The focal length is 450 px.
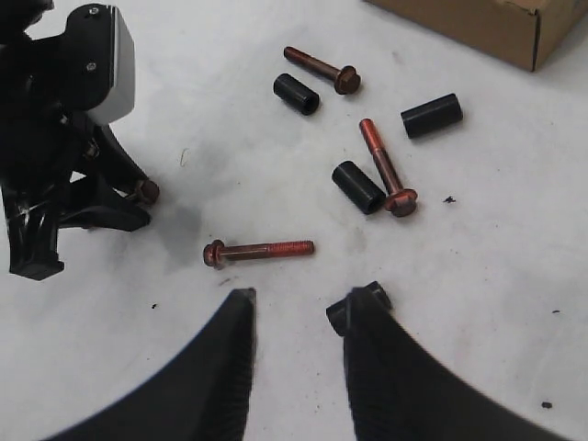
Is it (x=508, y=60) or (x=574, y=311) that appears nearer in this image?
(x=574, y=311)

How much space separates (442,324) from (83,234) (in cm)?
28.3

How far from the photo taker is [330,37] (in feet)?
1.153

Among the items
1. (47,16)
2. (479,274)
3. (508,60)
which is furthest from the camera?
(47,16)

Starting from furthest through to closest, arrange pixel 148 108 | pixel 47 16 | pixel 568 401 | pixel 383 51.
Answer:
pixel 47 16 → pixel 148 108 → pixel 383 51 → pixel 568 401

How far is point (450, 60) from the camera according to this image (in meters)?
0.306

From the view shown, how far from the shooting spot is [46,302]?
0.355 metres

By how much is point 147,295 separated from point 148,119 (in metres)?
0.154

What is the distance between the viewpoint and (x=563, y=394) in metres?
0.217

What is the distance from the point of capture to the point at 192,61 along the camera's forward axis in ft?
1.303

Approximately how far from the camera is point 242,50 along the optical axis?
0.380 m

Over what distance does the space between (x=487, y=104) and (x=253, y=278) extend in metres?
0.187

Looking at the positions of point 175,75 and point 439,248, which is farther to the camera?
point 175,75

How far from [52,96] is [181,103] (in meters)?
0.158

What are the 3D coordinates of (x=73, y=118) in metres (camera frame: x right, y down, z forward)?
(-0.117, -0.043, 0.235)

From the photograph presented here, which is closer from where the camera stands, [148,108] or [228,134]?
[228,134]

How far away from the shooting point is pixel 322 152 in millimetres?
315

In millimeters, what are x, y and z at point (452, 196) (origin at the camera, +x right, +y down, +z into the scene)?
(92, -3, 272)

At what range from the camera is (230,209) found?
1.066 ft

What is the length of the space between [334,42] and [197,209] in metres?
0.165

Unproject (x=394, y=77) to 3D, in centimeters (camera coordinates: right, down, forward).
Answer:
(6.7, -8.7, 31.7)

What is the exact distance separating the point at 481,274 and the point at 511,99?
0.112 metres

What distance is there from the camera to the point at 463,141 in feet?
0.925
